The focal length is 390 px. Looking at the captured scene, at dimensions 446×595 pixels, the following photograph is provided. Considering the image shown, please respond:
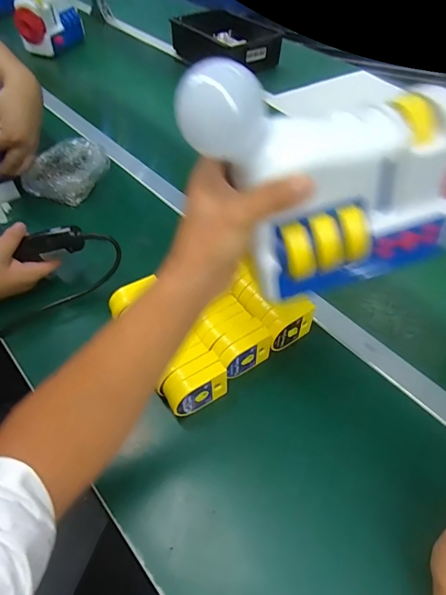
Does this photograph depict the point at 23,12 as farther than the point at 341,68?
No

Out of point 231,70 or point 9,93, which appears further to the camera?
point 9,93

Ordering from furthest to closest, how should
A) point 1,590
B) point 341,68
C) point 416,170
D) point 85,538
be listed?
point 341,68 > point 85,538 > point 416,170 > point 1,590

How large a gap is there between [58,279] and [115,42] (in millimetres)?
1000

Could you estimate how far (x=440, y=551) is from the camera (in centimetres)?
33.1

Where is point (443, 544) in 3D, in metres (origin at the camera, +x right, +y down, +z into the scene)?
(0.187, 0.210, 0.329)

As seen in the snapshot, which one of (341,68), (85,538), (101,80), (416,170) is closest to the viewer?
(416,170)

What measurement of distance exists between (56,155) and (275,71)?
68.6 centimetres

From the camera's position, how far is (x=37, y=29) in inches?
40.87

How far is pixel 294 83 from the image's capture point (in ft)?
3.749

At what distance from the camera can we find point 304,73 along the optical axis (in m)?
1.132

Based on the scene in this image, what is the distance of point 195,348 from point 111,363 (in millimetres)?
168

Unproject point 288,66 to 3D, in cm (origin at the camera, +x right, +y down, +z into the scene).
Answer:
(18.7, -65.2, 110.9)

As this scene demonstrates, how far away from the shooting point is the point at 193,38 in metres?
1.106

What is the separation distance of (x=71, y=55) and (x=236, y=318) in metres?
1.102

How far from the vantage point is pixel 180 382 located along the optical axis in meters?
0.439

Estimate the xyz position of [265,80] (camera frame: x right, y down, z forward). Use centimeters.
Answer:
(12.3, -62.0, 112.1)

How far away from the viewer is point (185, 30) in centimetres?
110.3

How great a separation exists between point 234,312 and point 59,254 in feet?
0.857

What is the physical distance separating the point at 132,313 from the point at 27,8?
1127 millimetres

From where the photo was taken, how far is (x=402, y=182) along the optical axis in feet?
1.009

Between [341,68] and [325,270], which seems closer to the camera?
[325,270]

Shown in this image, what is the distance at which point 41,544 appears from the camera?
0.272 metres
